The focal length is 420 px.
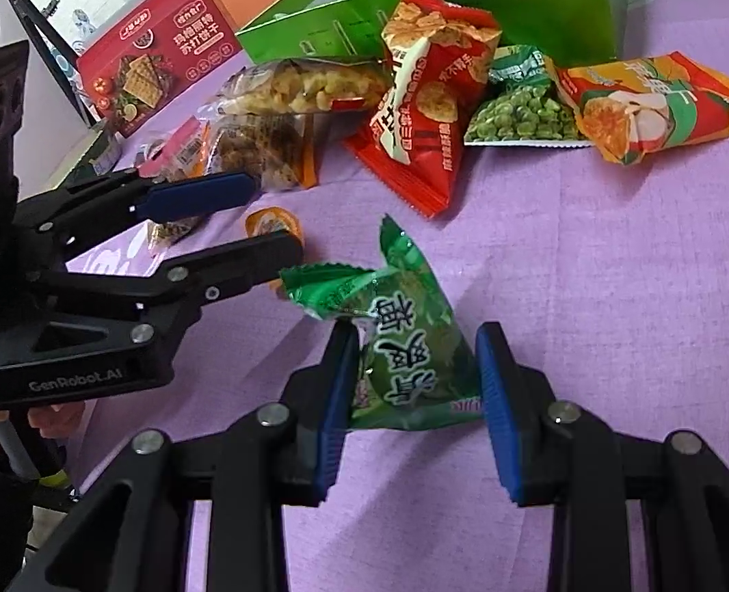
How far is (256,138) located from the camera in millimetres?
222

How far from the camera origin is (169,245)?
0.880ft

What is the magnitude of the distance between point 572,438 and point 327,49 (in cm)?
27.2

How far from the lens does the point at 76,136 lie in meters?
0.708

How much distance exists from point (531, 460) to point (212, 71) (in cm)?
60.1

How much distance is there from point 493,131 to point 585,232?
0.058 meters

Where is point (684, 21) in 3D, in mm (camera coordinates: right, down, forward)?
(195, -162, 160)

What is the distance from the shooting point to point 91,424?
21.5 centimetres

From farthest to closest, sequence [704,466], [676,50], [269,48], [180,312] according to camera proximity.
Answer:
1. [269,48]
2. [676,50]
3. [180,312]
4. [704,466]

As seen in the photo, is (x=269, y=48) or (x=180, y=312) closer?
(x=180, y=312)

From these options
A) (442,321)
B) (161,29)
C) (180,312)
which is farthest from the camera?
(161,29)

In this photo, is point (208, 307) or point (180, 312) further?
point (208, 307)

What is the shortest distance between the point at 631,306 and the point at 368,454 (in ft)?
0.326

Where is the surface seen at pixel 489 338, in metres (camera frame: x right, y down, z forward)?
(0.032, 0.012, 0.105)

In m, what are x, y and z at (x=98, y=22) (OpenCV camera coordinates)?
(-1.253, -1.127, 1.305)

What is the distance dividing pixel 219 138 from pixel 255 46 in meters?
0.116

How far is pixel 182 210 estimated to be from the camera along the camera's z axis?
0.181m

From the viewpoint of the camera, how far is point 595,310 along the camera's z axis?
12.3 cm

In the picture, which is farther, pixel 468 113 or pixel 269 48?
pixel 269 48

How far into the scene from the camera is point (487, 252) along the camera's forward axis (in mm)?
154

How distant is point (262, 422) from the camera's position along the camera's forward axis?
0.080 metres

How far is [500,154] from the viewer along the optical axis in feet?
0.575

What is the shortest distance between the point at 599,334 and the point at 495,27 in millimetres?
119
